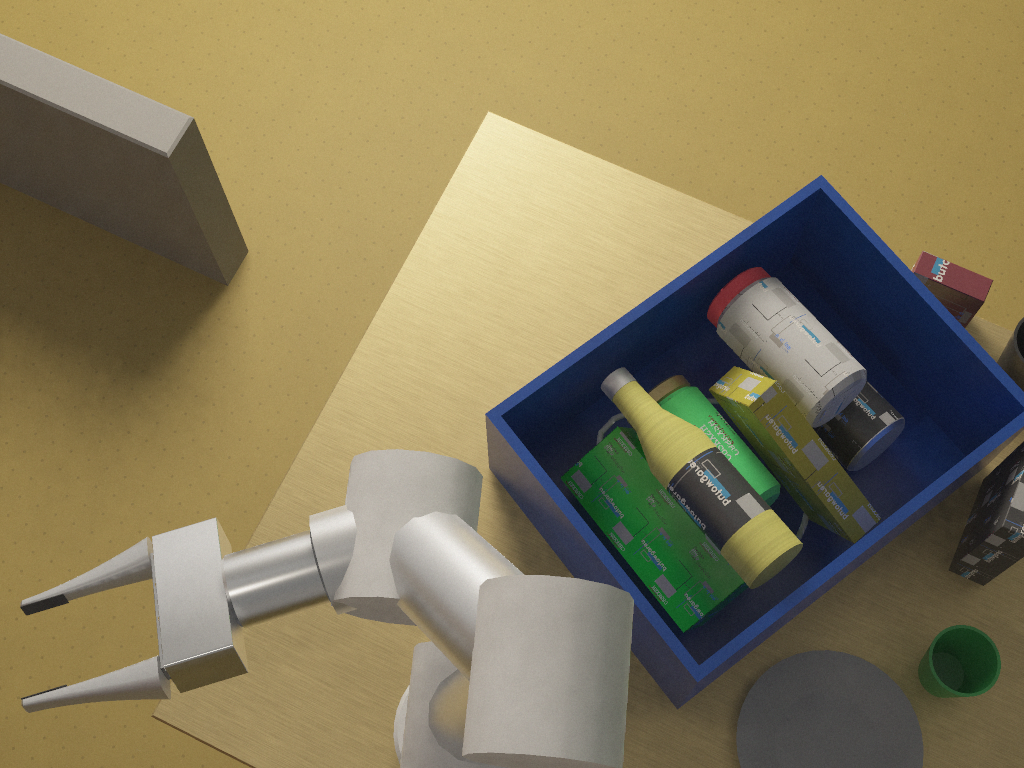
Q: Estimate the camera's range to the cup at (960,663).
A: I'd say 1.40m.
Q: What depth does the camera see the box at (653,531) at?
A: It's 1.37m away.
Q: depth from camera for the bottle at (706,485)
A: Roughly 1.29m from the viewpoint.
